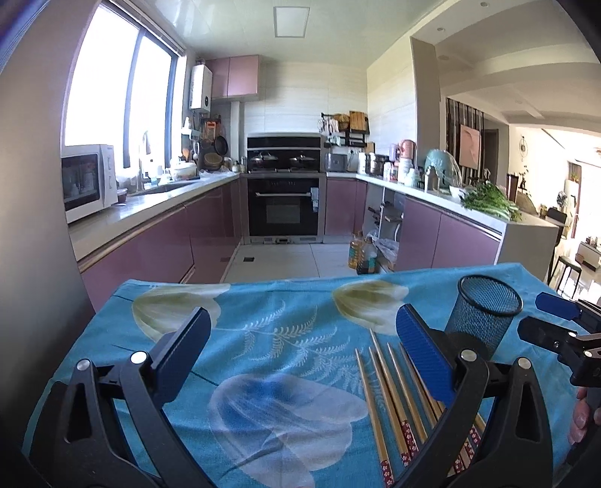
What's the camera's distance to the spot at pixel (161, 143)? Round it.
I'd estimate 1.8 meters.
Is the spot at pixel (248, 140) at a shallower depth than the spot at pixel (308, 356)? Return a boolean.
false
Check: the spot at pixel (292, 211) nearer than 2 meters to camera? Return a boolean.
false
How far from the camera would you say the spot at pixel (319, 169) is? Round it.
2.5 meters, roughly.
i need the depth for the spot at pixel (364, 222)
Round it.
Close to 2.3 meters.
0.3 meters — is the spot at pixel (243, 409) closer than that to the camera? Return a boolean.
true
